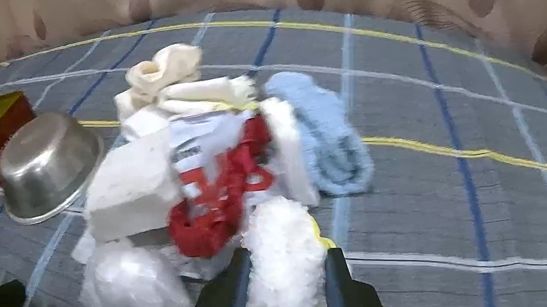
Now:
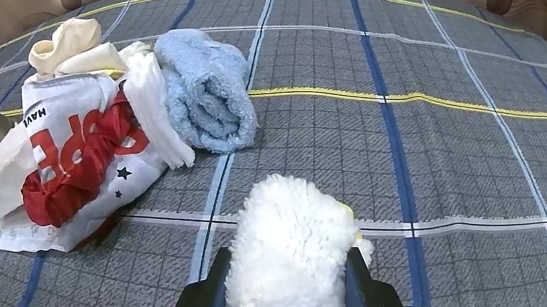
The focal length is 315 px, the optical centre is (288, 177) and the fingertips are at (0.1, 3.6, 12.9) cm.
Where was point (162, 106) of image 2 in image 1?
[301, 153]
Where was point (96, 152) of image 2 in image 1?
[238, 190]
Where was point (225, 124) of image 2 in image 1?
[345, 171]
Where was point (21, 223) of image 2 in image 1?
[135, 245]
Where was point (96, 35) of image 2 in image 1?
[197, 62]
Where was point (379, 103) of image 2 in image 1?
[456, 157]
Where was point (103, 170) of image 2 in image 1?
[244, 207]
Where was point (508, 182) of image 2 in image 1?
out of view
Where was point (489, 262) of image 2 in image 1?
[538, 293]
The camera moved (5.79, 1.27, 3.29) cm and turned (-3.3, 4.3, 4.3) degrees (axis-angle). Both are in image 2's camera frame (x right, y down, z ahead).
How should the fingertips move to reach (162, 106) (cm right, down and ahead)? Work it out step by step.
In image 1: (301, 153)
Lens distortion: too large to triangulate
Depth by eye ≈ 15.0 cm
Right of the camera ≈ -6.5 cm
Down from the camera ≈ -3.7 cm
From the fingertips = (right, down, depth) − fingertips = (-6.5, -3.7, 15.0) − (0.1, 3.6, 12.9) = (-6.6, -7.3, 2.1) cm
Between the fingers? no
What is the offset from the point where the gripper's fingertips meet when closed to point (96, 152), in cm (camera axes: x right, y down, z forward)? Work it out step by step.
In image 1: (238, 190)
Lens distortion: too large to triangulate
Depth by eye ≈ 13.8 cm
Right of the camera ≈ -9.8 cm
Down from the camera ≈ -1.3 cm
From the fingertips = (right, down, depth) − fingertips = (-9.8, -1.3, 13.8) − (0.1, 3.6, 12.9) = (-9.9, -4.9, 0.9) cm
Between the fingers? no
